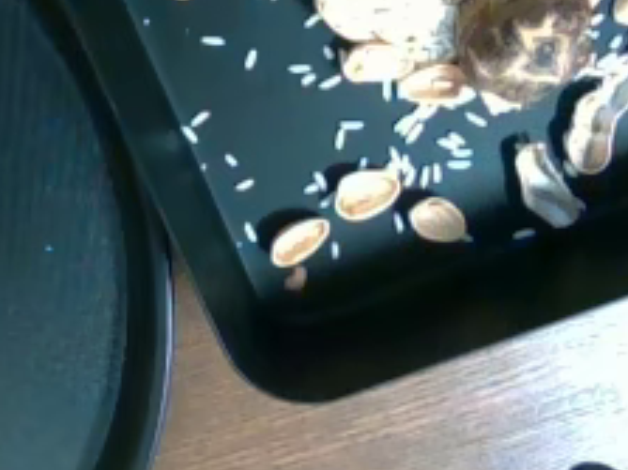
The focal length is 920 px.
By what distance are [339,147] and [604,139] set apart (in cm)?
7.6

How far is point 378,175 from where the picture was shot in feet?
0.944

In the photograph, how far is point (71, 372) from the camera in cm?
30.3

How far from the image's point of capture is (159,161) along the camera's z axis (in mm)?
266

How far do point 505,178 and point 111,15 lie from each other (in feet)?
0.421

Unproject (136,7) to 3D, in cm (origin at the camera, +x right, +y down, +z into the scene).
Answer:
(-5.3, -6.9, 26.8)

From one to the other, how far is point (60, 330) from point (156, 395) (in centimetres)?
4.0

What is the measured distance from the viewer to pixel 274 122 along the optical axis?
283 mm

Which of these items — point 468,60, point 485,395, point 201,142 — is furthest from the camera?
point 485,395

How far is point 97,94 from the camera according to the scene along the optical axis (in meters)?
0.272

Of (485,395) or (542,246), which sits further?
(485,395)

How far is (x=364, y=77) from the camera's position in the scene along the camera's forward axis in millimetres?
279

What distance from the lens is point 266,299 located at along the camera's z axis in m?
0.299

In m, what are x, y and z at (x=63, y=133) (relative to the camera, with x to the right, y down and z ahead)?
(-0.078, -0.032, 0.278)

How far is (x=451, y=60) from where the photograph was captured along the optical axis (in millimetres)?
278

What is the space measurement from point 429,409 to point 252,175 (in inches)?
3.89

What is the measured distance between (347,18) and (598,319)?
12.5cm

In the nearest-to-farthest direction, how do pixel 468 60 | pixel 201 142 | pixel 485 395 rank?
1. pixel 468 60
2. pixel 201 142
3. pixel 485 395

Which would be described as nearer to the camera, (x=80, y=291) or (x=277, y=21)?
(x=277, y=21)

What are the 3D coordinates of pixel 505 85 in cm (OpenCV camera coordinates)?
(5.0, -4.1, 26.1)

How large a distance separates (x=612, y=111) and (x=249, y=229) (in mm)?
111

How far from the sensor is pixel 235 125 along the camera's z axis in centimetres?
28.2
